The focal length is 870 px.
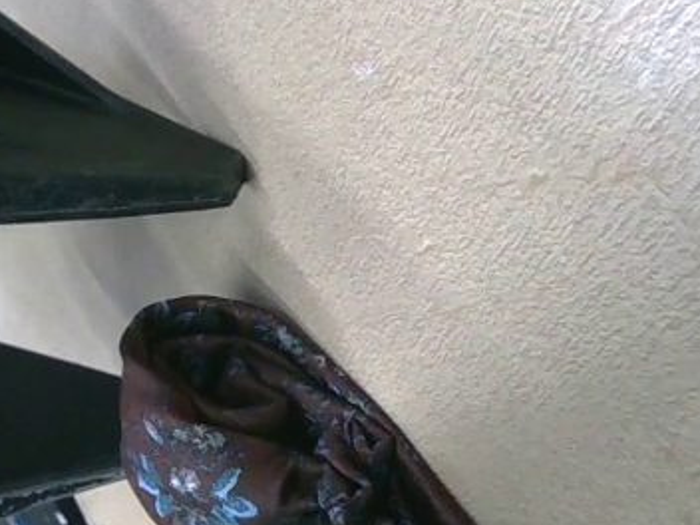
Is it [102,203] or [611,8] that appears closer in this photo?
[611,8]

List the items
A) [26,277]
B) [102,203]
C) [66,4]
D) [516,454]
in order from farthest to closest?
[26,277] > [66,4] > [102,203] > [516,454]

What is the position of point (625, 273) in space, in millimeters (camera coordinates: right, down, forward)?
(33, 1, 102)

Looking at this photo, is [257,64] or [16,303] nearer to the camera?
[257,64]

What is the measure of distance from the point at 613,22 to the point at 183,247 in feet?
0.396

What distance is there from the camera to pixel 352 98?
13.3cm

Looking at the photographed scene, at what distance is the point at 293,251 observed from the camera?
0.159 meters

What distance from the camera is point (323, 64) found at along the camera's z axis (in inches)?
5.38

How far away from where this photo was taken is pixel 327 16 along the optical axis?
13.3 cm

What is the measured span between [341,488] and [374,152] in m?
0.055

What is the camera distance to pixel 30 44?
0.162m

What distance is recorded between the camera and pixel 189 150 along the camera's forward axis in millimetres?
156

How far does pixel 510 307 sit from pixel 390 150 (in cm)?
3.0

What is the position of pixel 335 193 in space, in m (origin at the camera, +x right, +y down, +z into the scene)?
(-0.002, -0.011, 0.143)

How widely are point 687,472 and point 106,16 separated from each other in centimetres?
15.3

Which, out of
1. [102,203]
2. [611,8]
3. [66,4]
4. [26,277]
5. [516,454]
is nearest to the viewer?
[611,8]

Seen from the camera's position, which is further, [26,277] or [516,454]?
[26,277]

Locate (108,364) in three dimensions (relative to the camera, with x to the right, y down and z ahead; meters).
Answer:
(-0.073, 0.031, 0.259)

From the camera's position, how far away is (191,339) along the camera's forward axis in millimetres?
158

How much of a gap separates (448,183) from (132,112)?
6.9 centimetres

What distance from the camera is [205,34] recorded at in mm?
162

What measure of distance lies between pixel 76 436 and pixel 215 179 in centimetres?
7.3

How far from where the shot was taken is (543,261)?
0.366 feet
